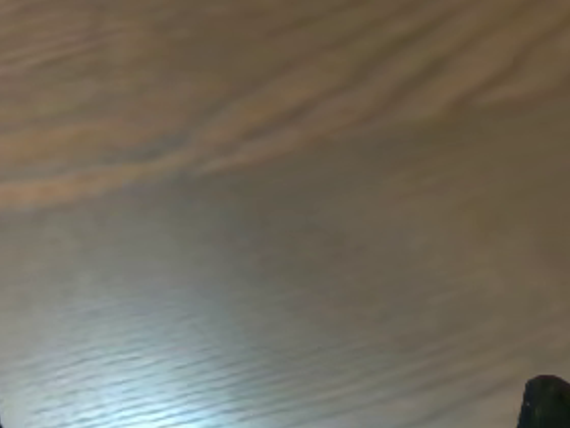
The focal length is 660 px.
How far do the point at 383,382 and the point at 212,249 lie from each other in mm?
120

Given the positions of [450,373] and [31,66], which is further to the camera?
[450,373]

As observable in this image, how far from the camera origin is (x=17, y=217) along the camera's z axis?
1.174 ft

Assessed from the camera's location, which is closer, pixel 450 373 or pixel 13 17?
pixel 13 17

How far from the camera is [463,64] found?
14.17 inches

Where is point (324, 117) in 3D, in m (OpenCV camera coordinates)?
(0.021, -0.053, 0.360)

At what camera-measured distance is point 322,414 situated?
1.231 ft

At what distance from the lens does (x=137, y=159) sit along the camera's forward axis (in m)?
0.358

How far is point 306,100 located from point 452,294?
133 mm

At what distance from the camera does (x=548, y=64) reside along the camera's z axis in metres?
0.362

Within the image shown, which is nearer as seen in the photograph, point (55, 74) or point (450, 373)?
point (55, 74)

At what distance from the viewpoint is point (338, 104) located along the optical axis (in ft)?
1.179

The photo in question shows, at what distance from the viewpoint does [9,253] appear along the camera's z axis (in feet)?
1.179

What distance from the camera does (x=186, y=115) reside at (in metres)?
0.356

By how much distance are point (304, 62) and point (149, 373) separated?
19.2 cm

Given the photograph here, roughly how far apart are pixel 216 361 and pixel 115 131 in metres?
0.139

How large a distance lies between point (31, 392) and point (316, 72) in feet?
0.783

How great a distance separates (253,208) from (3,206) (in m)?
0.139

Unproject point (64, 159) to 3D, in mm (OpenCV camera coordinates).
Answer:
(-122, -30, 356)

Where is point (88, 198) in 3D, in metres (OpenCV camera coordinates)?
(-0.108, -0.009, 0.358)

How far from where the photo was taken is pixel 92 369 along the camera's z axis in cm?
36.8
